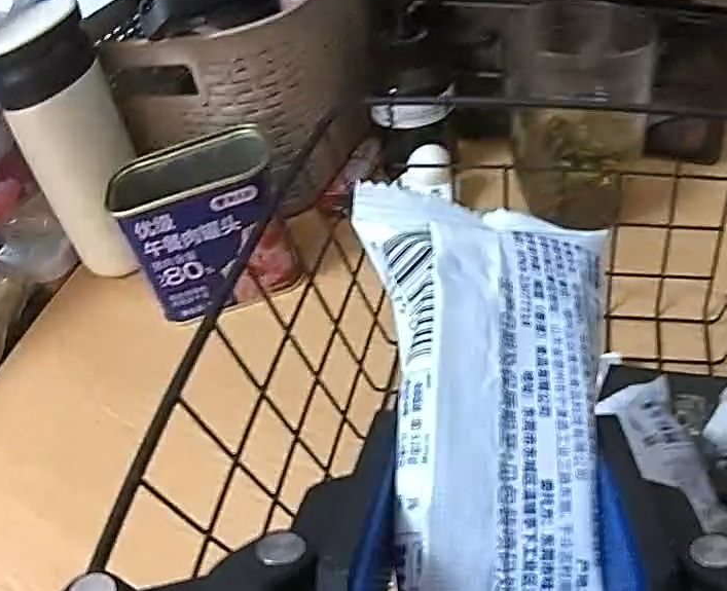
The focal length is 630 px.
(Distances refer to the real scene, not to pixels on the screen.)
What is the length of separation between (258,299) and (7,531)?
204mm

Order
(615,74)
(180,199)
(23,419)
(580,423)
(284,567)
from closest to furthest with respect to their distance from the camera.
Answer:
(284,567)
(580,423)
(615,74)
(180,199)
(23,419)

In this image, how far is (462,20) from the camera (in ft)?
1.248

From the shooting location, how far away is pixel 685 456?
16.6 cm

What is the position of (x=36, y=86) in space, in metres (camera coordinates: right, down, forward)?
(-0.188, -0.111, 0.307)

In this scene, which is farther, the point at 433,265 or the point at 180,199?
the point at 180,199

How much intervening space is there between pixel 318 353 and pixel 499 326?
23.7cm

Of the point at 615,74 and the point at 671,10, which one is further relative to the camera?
the point at 671,10

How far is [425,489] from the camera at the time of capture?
9.3 centimetres

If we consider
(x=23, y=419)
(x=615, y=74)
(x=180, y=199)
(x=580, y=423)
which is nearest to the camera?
(x=580, y=423)

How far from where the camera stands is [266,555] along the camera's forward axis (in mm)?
81

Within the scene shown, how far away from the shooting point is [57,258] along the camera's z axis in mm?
431

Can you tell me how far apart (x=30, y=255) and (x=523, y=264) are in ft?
1.446

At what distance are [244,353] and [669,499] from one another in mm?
286

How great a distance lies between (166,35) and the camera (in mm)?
311

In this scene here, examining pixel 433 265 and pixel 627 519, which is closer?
pixel 627 519

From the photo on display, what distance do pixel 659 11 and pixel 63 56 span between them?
35.4 centimetres

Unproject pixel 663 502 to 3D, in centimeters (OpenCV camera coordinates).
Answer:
(4.4, 3.2, 8.5)

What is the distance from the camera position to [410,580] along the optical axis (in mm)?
88

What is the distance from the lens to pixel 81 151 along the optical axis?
342mm

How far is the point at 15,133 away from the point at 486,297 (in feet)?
1.076

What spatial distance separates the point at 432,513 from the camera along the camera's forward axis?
0.091 metres

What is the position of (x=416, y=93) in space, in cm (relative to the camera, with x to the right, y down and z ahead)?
(3.1, -12.6, 38.0)
